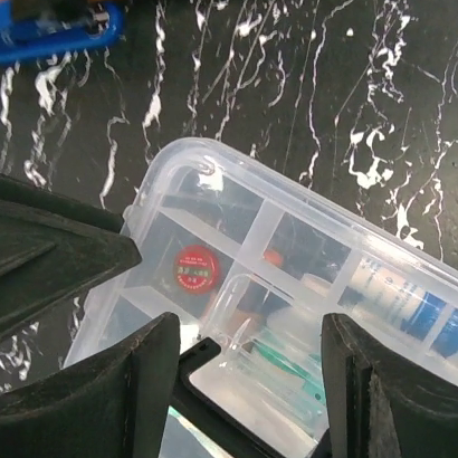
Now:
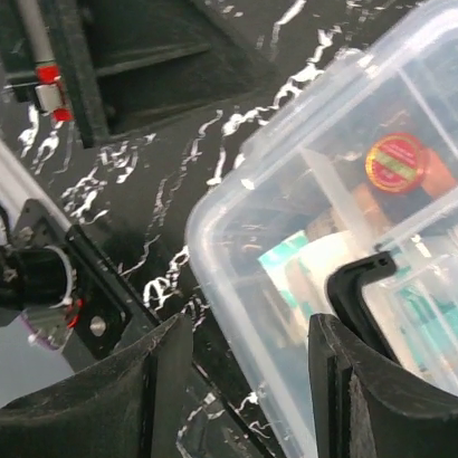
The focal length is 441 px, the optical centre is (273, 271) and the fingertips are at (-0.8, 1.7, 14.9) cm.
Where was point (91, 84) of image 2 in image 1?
out of view
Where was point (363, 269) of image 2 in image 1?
[186, 360]
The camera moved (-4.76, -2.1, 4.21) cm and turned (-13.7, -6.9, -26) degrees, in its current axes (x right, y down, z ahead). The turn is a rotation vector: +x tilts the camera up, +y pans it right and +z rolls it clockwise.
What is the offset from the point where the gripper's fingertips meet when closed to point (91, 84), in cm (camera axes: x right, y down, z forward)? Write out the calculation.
Match in image 1: out of view, so can't triangulate
Estimated depth ≈ 13.7 cm
Right of the camera = (x - centre x) × depth / focal length = (91 - 273) × 13.7 / 441 = -5.7 cm
Down from the camera = (y - centre y) × depth / focal length = (84 - 271) × 13.7 / 441 = -5.8 cm
Offset = (right, down, depth) - fingertips = (-5.7, -5.8, 13.7) - (-0.8, 1.7, 14.9) = (-4.9, -7.5, -1.2) cm
Between the fingers? no
